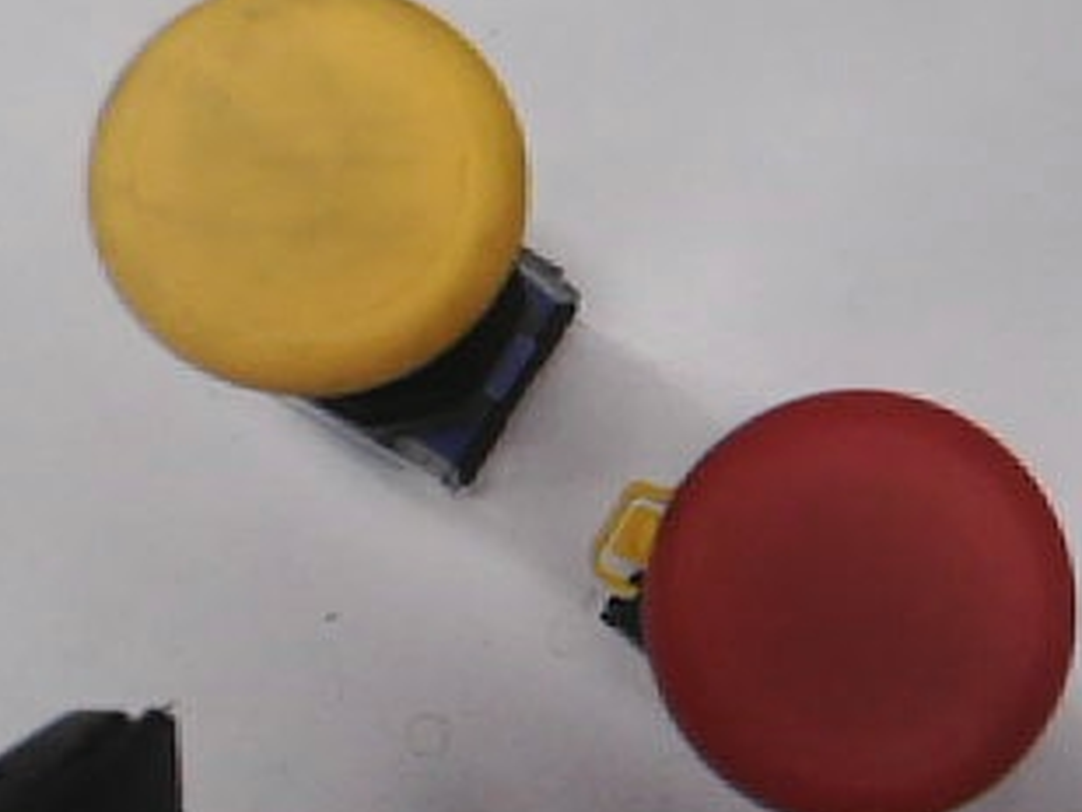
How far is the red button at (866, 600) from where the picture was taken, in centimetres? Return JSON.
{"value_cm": 15.0}
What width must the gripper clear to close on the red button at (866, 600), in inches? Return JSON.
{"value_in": 1.5}
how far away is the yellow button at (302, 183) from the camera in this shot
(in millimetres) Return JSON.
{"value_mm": 151}
